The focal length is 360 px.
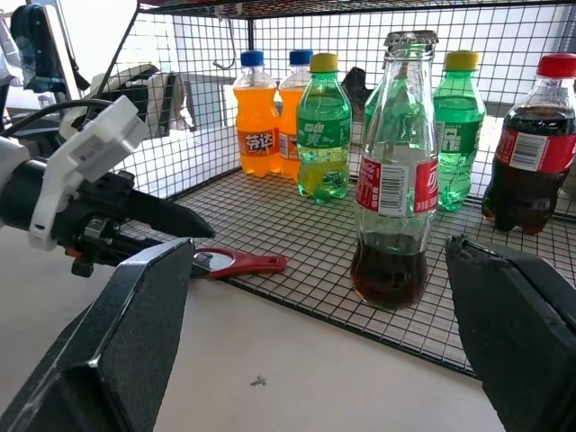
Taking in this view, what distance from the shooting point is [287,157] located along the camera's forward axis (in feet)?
1.521

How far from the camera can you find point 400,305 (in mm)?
250

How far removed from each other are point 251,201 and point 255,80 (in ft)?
0.528

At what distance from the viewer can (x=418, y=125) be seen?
0.705 feet

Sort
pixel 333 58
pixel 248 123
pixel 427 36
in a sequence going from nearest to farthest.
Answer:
pixel 427 36
pixel 333 58
pixel 248 123

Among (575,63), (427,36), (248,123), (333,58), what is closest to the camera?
(427,36)

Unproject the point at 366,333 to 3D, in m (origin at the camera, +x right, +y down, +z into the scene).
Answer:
(0.056, 0.079, 0.238)

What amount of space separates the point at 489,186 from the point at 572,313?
1.106 feet

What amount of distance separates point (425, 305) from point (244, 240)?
171 mm

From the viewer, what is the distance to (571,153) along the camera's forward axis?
29.7cm

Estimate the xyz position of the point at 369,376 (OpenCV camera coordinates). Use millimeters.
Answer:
(51, 96, 210)

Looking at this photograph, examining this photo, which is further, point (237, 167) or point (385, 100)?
point (237, 167)

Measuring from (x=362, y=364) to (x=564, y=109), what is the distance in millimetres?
269

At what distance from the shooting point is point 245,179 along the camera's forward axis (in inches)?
19.45

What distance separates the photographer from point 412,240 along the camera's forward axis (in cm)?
23.3

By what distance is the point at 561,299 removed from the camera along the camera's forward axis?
6.4 centimetres

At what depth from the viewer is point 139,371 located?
6.7 centimetres

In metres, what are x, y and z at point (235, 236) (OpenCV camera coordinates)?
(-0.047, 0.021, 0.354)

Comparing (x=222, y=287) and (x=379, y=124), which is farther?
(x=222, y=287)

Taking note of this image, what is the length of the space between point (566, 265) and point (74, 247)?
39.3cm

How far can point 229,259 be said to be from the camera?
305 mm

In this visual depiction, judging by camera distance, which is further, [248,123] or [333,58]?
[248,123]

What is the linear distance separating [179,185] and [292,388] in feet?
1.079
